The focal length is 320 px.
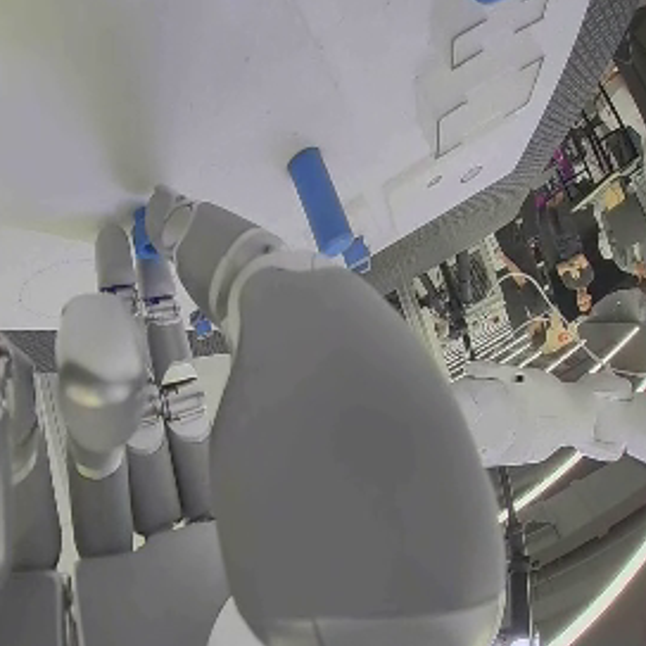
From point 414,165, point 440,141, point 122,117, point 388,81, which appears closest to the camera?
point 122,117

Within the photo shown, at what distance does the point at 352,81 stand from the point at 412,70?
0.107 feet

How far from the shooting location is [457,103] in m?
0.143

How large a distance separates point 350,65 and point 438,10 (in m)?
0.043

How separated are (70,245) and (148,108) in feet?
0.258

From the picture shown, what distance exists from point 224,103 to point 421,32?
0.086 m

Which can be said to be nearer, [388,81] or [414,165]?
[388,81]

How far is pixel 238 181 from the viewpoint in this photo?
5.74 inches

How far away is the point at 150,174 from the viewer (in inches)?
4.40

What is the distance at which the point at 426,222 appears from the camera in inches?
14.12

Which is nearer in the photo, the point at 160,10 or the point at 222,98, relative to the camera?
the point at 160,10

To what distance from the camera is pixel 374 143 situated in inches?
6.79

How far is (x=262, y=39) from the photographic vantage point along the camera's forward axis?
8.8cm

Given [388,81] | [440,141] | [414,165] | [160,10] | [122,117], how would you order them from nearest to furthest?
1. [160,10]
2. [122,117]
3. [388,81]
4. [440,141]
5. [414,165]

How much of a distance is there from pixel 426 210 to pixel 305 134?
0.212 meters

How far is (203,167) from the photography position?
0.410 feet

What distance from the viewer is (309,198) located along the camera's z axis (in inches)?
5.36

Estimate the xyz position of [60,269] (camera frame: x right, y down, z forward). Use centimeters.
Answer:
(-13.8, -2.4, 13.1)

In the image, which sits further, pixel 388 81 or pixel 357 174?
pixel 357 174

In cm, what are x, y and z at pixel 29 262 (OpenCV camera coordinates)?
(-14.3, -2.6, 11.2)

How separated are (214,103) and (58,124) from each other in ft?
0.181

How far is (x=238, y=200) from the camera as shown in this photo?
15.8 centimetres

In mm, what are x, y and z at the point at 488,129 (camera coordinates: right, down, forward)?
(126, -110, 209)
